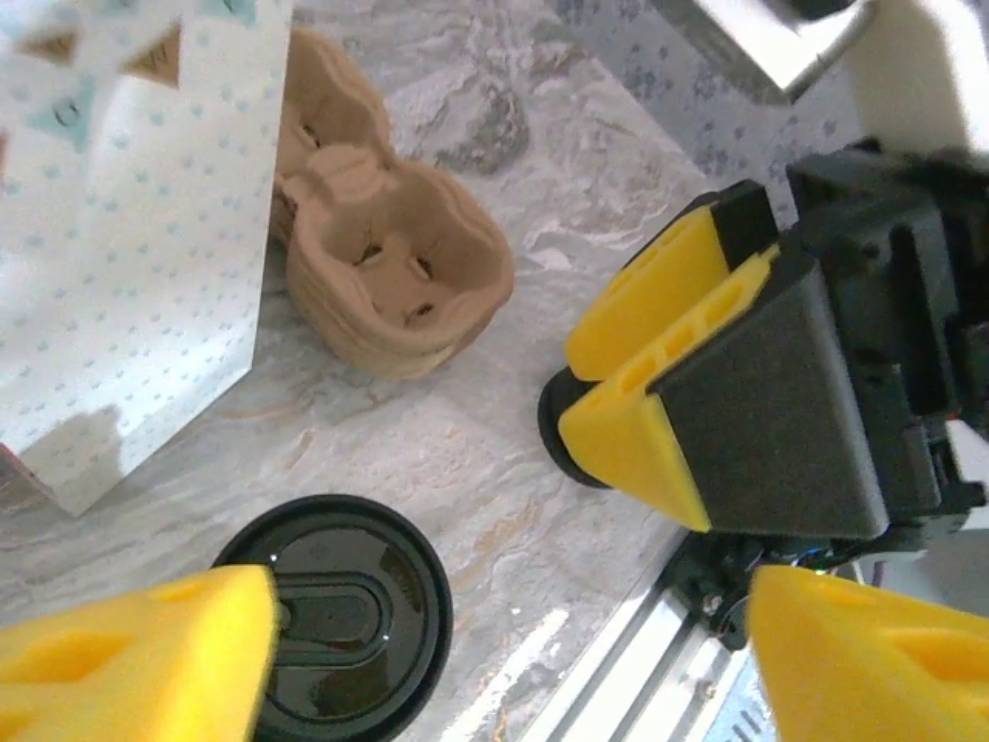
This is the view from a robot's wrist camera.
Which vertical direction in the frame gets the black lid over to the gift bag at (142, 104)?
Up.
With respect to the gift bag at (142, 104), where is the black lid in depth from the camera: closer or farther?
Farther.
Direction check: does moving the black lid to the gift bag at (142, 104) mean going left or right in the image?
Left.
